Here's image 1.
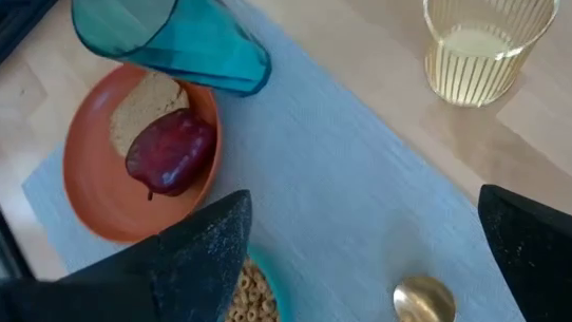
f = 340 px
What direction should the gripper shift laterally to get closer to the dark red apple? left
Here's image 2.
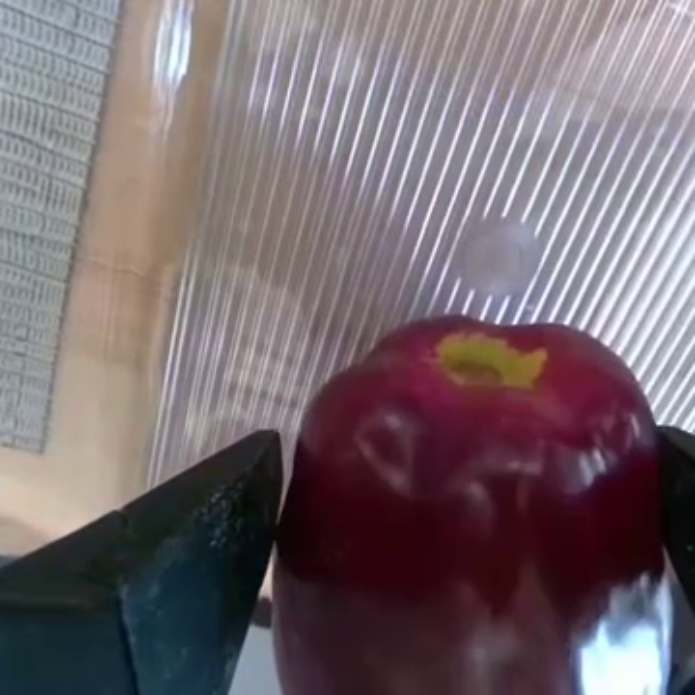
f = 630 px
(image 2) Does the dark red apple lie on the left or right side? right
